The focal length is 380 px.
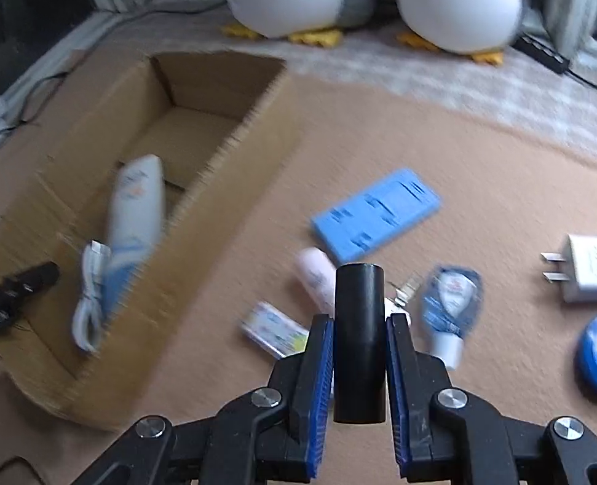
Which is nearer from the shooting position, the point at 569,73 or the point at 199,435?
the point at 199,435

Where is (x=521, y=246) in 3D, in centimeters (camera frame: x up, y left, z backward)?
(-0.3, -13.4, -20.2)

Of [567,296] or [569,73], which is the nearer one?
[567,296]

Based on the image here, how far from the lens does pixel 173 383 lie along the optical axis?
0.21 m

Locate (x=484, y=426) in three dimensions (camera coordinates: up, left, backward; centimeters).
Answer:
(-3.7, -3.5, -6.2)

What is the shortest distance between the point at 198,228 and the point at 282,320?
0.07m

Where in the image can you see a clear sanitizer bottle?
[449,308]

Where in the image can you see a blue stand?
(375, 216)

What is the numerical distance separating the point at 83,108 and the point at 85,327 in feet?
1.07

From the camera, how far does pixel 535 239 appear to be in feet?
0.66

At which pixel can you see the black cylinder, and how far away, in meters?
[358, 342], 0.110 meters

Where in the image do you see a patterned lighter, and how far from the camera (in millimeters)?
(274, 329), 203 millimeters

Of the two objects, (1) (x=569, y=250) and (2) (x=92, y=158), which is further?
(2) (x=92, y=158)

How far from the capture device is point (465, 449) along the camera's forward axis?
58 millimetres

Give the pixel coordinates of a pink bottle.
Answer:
(315, 271)

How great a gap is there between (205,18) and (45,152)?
0.927ft

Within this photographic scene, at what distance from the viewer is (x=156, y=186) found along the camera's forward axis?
26.1 centimetres

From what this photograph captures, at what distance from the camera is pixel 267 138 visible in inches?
9.16

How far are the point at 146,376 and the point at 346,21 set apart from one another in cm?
36.0

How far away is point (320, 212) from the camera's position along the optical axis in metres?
0.24

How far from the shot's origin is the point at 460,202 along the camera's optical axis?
0.23 m

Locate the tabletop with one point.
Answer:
(562, 384)

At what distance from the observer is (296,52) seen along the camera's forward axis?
35.6cm
